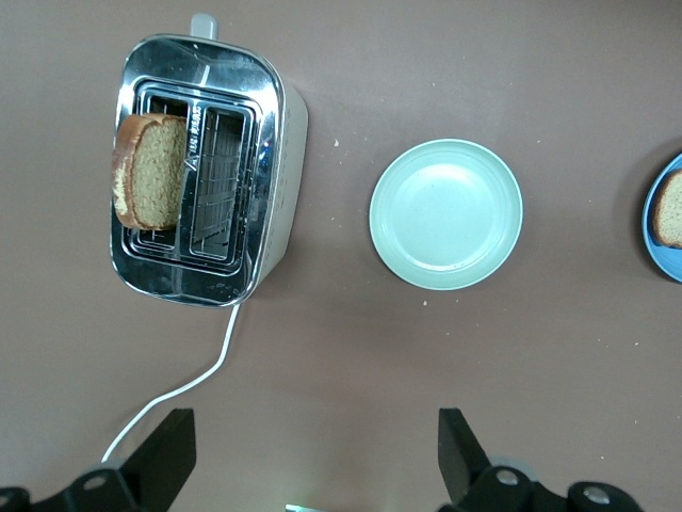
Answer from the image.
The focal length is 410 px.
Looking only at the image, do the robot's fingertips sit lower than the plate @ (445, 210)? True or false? True.
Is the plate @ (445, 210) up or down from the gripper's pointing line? Up.
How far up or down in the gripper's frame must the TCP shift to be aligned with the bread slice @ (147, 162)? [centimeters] Up: 13.0 centimeters.
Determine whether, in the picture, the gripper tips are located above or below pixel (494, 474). Above.
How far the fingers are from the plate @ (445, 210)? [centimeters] About 43.6 centimeters.
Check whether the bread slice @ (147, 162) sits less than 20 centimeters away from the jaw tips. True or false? False.
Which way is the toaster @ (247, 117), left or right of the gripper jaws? Left.
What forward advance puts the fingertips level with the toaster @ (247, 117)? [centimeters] About 21.9 centimeters.
